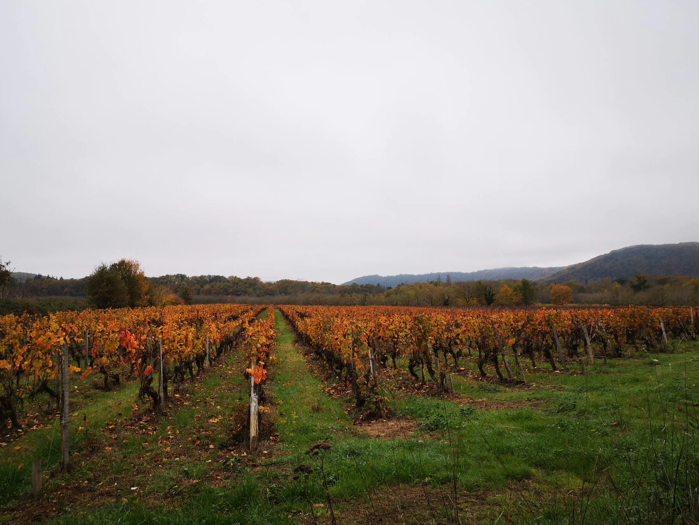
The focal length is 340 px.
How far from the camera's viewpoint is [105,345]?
1277 cm

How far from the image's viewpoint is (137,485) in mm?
5767

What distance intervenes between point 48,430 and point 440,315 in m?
16.3

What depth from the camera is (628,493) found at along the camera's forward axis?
372 centimetres

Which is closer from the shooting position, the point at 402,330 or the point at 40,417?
the point at 40,417

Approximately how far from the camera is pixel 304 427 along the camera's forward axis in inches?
334

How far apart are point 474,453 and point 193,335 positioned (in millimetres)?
11702

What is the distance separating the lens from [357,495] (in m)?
5.16

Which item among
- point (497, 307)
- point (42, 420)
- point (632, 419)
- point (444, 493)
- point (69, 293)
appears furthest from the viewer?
point (69, 293)

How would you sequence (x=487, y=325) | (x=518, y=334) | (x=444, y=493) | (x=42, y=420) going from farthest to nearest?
(x=518, y=334), (x=487, y=325), (x=42, y=420), (x=444, y=493)

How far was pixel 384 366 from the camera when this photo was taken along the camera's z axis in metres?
16.0

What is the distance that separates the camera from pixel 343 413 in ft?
32.3

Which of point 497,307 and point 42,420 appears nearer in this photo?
point 42,420

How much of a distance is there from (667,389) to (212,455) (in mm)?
11786

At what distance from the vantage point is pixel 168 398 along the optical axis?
35.8ft

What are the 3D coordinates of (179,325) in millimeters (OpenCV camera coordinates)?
(-9476, 3523, 18615)

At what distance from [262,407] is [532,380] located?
9.76 m

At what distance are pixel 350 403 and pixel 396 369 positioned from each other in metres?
5.42

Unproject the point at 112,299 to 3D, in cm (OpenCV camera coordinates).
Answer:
(-2773, 448, 3879)

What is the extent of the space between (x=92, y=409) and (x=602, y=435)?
1314 centimetres

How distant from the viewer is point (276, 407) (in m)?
10.0

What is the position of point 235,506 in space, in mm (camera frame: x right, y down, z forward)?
(-1644, 3501, 4910)

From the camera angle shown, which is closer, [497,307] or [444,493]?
[444,493]
